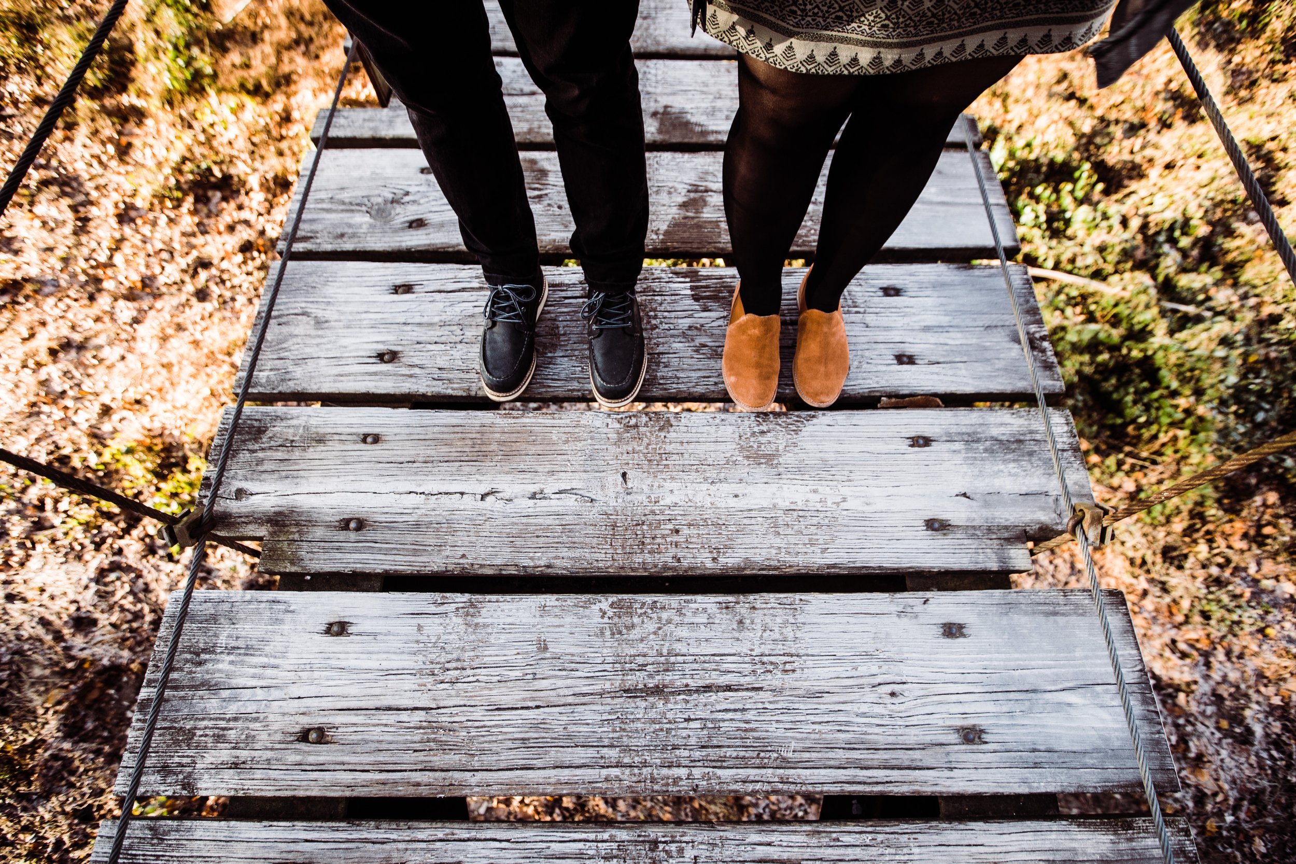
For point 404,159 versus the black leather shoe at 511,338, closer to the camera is the black leather shoe at 511,338.
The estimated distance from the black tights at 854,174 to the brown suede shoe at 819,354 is 0.33 m.
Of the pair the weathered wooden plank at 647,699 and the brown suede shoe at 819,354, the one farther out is the brown suede shoe.
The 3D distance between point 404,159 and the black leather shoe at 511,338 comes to 0.52 m.
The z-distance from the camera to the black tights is 0.94 m.
